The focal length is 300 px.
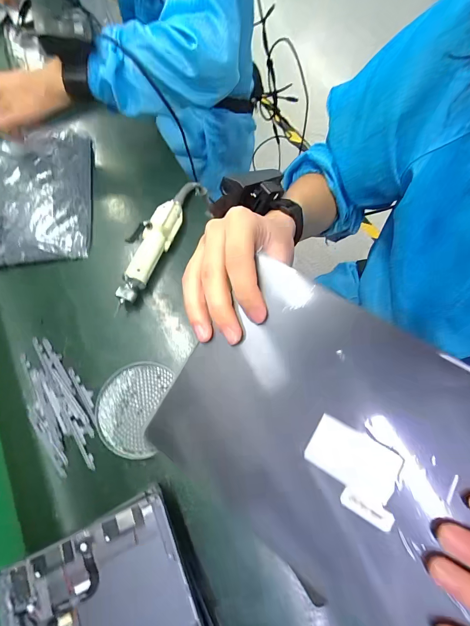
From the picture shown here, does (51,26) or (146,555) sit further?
(51,26)

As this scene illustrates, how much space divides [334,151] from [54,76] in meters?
0.411

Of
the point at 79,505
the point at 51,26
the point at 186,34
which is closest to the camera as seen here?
the point at 79,505

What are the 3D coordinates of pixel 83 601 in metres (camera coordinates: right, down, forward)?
(-0.143, 0.274, 0.283)

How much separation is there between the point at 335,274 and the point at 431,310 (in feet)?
0.939

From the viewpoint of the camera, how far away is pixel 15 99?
1.390 ft

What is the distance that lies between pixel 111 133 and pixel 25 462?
21.58 inches

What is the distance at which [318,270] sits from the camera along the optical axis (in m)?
0.689

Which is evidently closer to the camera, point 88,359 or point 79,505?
point 79,505

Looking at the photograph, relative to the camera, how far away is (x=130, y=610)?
28.2 centimetres

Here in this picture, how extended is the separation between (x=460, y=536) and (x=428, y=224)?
25.0 cm

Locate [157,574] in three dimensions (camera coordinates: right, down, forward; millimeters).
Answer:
(-76, 257, 292)

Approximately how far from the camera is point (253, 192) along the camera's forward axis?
0.304 meters

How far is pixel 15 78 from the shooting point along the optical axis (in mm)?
421

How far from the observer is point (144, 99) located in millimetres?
443

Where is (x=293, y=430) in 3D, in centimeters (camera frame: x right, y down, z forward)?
(11.0, 22.2, 56.3)

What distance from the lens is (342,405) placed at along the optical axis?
56.3 cm

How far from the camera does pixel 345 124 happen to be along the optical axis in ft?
1.073

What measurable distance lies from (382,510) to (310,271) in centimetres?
56.0

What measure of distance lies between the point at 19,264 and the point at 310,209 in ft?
1.466

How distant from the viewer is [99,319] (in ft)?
1.480

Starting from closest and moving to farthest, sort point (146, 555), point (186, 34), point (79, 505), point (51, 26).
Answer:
point (146, 555)
point (79, 505)
point (186, 34)
point (51, 26)

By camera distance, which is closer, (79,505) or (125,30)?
(79,505)
